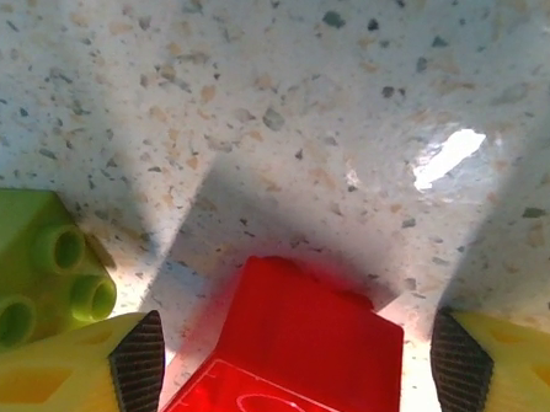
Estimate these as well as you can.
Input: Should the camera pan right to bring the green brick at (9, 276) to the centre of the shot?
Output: no
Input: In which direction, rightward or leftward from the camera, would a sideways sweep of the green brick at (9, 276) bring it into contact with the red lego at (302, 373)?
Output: rightward
